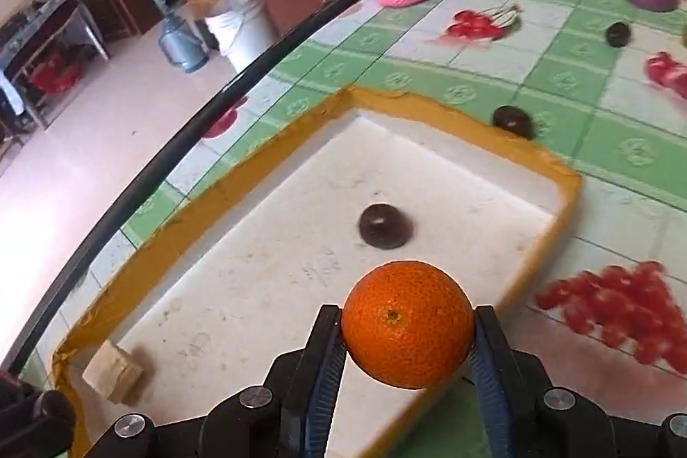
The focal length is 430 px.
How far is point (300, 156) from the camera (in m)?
0.295
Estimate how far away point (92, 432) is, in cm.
18.3
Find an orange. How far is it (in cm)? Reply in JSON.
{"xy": [406, 315], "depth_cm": 10.3}
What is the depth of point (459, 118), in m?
0.233
